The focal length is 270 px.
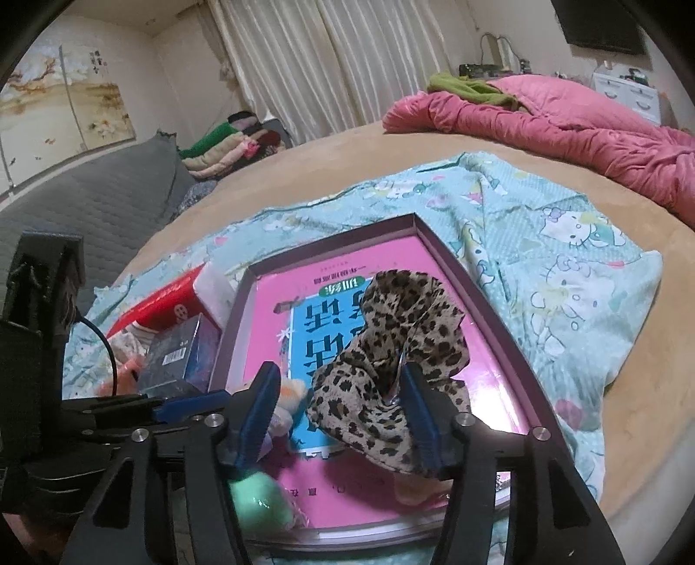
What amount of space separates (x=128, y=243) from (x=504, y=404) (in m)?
1.309

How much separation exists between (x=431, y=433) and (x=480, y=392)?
108mm

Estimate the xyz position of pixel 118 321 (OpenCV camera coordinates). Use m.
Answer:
(-0.298, 0.032, 0.263)

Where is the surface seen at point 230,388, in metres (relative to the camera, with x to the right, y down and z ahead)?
(-0.100, 0.081, 0.215)

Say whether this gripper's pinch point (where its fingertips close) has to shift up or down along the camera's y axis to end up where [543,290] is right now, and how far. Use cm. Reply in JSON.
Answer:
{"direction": "up", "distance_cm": 4.3}

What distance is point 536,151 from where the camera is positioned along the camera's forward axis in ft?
1.456

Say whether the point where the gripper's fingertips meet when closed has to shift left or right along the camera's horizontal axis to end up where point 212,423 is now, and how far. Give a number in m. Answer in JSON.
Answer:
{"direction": "left", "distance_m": 0.041}

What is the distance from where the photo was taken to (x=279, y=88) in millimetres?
2003

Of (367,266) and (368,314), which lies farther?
(367,266)

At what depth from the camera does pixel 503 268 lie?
0.747ft

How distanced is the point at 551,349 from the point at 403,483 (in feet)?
0.465

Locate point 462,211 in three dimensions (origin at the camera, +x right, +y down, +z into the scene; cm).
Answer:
(15.3, -11.1, 30.7)

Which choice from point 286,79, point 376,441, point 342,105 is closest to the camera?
point 376,441

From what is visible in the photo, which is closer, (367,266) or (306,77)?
(367,266)

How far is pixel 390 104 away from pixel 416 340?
300.9 cm

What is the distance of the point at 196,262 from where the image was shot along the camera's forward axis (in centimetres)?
51.2

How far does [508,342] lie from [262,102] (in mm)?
2896

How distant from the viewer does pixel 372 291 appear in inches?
5.65

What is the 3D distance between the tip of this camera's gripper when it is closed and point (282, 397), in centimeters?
6.6

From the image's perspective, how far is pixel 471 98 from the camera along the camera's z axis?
65.3 cm

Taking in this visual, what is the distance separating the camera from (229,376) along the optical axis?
8.72 inches

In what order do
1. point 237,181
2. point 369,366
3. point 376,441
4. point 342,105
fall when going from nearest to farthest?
point 376,441 → point 369,366 → point 237,181 → point 342,105

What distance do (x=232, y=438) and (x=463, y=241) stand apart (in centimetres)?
28.1

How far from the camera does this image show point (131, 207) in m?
0.938

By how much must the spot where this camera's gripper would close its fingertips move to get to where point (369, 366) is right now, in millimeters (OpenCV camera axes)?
(13, -1, 6)

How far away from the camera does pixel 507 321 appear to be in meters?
0.179

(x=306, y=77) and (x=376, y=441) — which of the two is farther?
(x=306, y=77)
